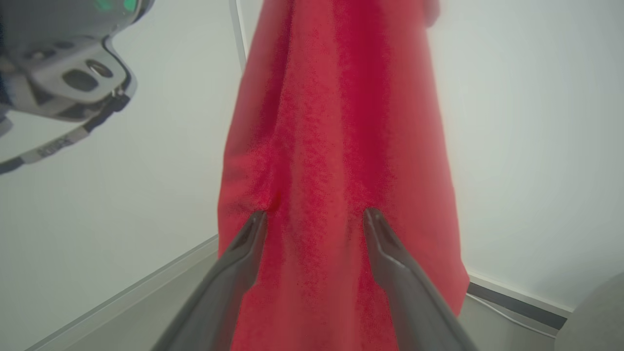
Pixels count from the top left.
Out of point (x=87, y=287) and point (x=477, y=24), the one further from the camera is point (x=87, y=287).
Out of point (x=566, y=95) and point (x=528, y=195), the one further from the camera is point (x=528, y=195).
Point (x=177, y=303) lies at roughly 72.1 cm from the camera.
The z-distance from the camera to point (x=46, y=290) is 56.1 cm.
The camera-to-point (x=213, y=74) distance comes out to 72.8 cm.
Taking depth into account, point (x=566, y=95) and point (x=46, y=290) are 118.7 cm apart.
